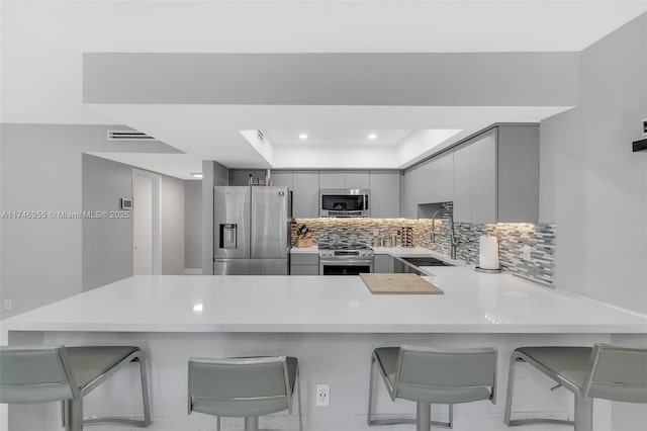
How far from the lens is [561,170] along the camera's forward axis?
2.04 m

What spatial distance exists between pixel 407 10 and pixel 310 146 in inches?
121

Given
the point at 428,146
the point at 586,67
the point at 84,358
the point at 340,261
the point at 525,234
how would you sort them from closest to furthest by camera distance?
the point at 84,358 < the point at 586,67 < the point at 525,234 < the point at 428,146 < the point at 340,261

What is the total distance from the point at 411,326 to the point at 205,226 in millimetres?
3059

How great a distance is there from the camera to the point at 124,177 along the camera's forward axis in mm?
4406

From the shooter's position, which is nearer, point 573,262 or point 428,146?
point 573,262

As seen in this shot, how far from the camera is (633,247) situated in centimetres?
155

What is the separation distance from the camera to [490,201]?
2.32 metres

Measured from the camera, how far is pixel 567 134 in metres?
1.98

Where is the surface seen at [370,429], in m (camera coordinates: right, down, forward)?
(0.28, 1.27, 1.82)

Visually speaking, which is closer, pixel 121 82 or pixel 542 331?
pixel 542 331

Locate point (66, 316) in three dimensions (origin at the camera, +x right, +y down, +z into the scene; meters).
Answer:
(-1.28, 0.50, 1.53)

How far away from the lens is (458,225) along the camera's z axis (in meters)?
3.55

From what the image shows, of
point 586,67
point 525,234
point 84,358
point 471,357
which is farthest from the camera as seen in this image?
point 525,234

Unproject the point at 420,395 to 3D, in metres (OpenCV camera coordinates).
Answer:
(0.40, 0.75, 1.28)

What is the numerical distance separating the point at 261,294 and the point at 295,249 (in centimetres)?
248

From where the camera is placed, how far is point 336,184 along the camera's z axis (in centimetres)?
460

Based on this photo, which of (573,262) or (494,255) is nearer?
(573,262)

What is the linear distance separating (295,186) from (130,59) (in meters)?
2.89

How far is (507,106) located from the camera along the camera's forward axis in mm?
1875

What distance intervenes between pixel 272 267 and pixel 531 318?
2.91 metres

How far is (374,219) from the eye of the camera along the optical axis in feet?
16.2

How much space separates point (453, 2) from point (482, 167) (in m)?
1.36
